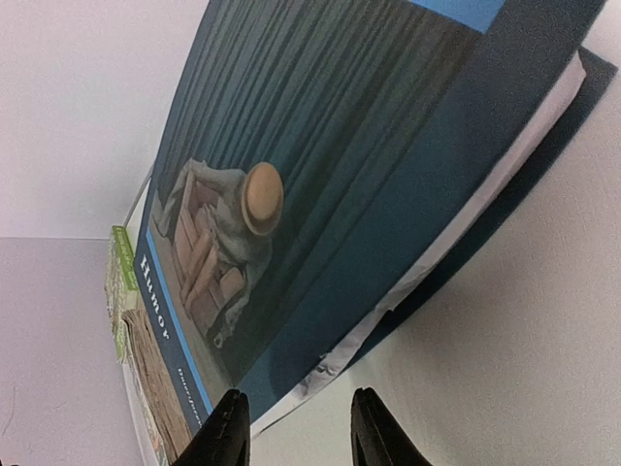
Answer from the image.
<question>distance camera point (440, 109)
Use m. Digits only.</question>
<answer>0.058</answer>
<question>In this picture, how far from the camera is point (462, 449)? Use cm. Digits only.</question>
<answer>8.5</answer>
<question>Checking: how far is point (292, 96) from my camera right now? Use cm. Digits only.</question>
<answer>9.5</answer>
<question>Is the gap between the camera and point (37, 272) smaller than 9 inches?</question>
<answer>no</answer>
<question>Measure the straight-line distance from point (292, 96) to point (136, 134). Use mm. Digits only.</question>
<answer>349</answer>
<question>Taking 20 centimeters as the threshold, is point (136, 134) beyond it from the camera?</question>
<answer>yes</answer>
